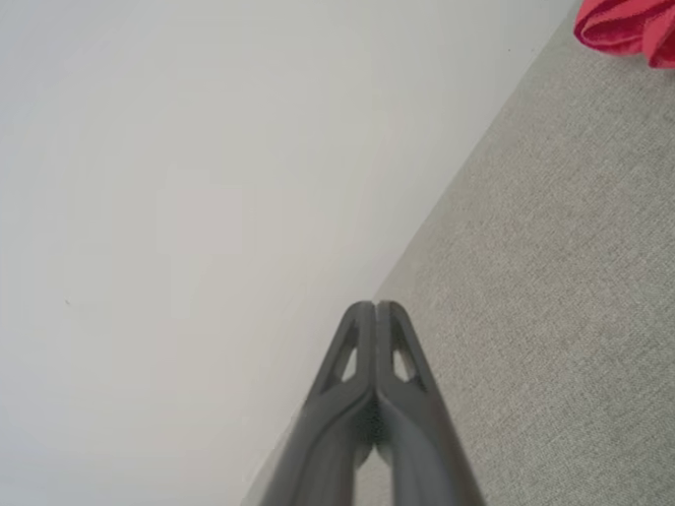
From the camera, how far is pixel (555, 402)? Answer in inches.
8.2 inches

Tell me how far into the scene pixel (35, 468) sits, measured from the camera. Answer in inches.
39.1 inches

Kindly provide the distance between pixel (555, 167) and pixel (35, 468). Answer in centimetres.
110.1 centimetres

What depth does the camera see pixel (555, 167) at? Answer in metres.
0.271 metres

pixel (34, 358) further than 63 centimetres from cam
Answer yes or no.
yes

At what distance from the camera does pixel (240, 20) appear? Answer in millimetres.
545 millimetres

